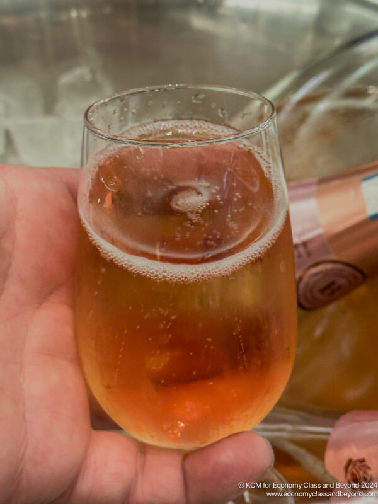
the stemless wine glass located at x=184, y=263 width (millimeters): 66
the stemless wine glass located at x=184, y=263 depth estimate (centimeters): 22.1
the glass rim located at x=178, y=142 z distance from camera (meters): 0.212
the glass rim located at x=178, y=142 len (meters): 0.058
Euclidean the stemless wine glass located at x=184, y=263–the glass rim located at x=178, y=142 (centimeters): 3.6
